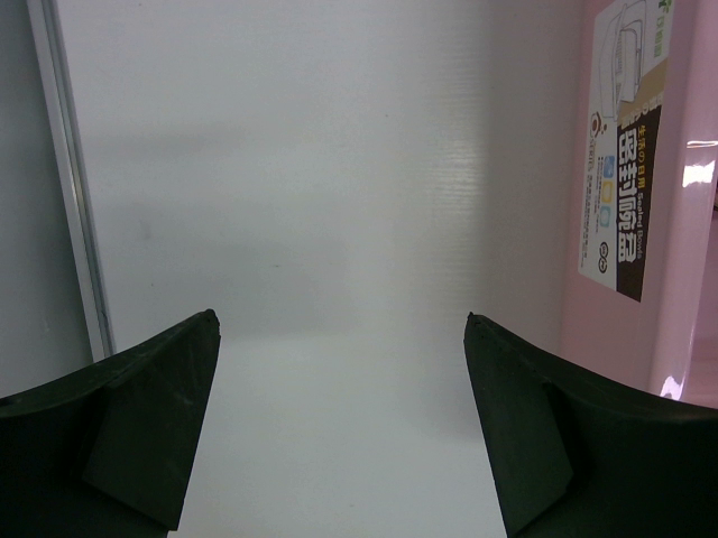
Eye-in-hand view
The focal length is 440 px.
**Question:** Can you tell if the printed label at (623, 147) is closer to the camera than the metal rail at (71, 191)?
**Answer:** Yep

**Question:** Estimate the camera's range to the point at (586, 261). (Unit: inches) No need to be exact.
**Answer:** 11 inches

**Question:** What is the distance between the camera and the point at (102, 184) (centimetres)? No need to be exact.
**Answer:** 30 centimetres

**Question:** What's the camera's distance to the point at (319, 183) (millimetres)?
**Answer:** 301 millimetres

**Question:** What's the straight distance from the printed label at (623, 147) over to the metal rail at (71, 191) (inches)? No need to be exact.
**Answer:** 14 inches

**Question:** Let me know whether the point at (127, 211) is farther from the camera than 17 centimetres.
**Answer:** Yep

